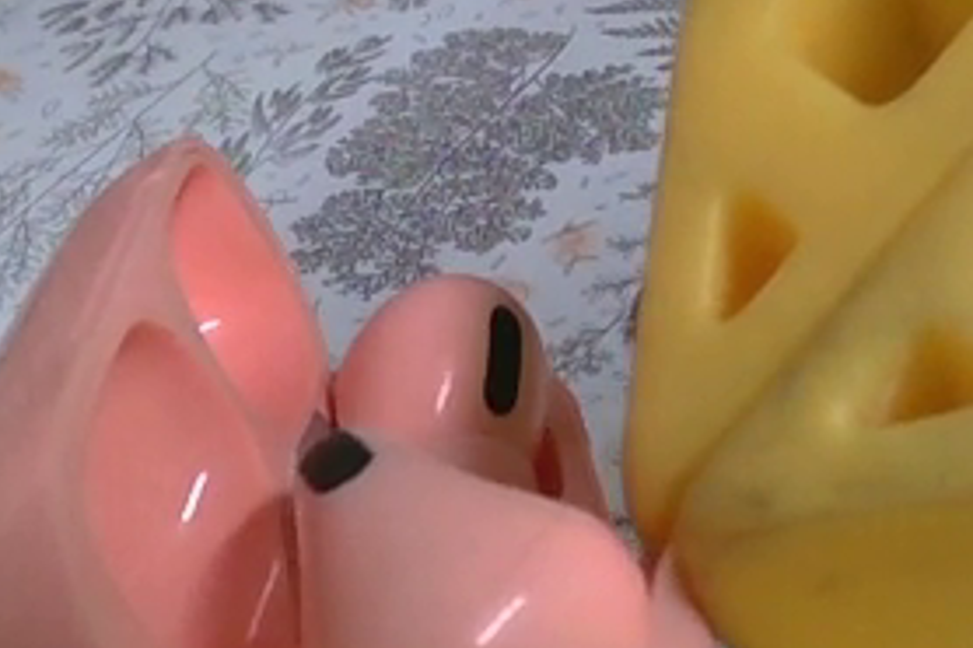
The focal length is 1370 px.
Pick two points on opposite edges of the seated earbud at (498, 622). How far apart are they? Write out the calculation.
Actual size ≈ 1.8 cm
Opposite edges: (302, 629), (694, 616)
Size in pixels = √((694 − 302)² + (629 − 616)²) = 392 px
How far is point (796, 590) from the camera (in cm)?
6.2
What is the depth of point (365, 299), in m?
0.392
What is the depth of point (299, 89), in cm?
48.7
